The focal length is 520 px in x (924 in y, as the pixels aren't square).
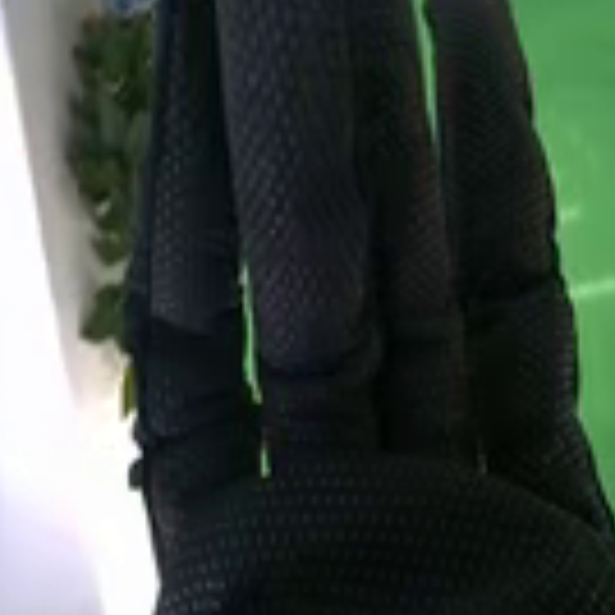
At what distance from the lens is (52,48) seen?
2898 millimetres

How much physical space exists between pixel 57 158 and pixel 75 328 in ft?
1.685

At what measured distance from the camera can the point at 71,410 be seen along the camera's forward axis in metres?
2.895

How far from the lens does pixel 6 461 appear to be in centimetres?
300.5

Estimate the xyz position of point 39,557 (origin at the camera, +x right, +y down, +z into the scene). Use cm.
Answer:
(-141.1, 73.9, 303.6)

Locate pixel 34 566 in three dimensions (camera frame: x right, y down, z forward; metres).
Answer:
(-1.439, 0.768, 3.051)

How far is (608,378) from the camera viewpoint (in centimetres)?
114.5

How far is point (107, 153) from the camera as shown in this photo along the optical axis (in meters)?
2.868

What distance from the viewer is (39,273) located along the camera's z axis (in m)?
2.828

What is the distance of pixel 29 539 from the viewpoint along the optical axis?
3.034 metres

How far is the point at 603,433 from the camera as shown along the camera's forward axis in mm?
1166

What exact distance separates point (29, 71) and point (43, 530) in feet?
4.446

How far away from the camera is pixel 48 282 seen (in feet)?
9.257

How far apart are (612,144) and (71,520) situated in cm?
281.1

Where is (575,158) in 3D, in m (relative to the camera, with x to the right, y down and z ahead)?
(0.611, -0.189, 1.101)
